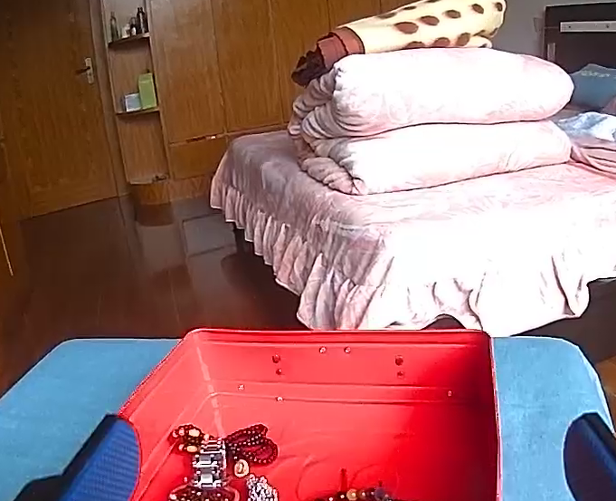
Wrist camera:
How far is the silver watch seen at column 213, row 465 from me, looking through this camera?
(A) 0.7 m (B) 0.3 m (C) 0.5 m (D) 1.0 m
(B) 0.3 m

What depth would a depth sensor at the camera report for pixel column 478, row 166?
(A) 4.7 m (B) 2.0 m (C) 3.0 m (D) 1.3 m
(D) 1.3 m

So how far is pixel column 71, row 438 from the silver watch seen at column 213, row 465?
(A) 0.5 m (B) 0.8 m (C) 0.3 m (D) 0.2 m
(D) 0.2 m

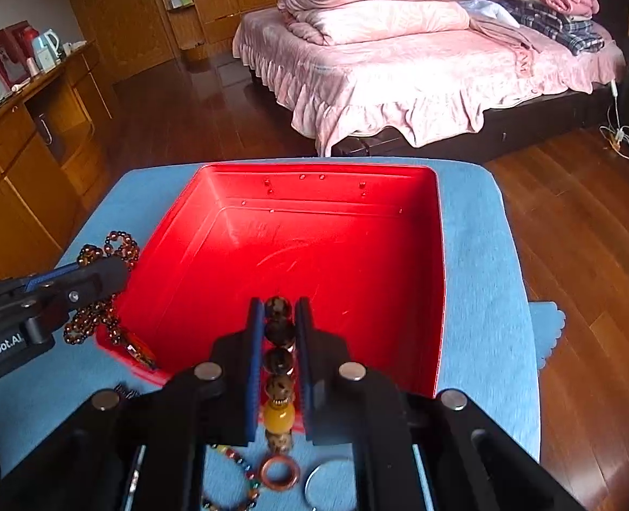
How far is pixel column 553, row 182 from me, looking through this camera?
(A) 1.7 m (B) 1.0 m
(B) 1.0 m

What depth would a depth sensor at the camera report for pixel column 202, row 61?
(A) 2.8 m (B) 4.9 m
(A) 2.8 m

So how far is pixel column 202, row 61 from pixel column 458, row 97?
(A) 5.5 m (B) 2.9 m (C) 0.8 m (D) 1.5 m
(B) 2.9 m

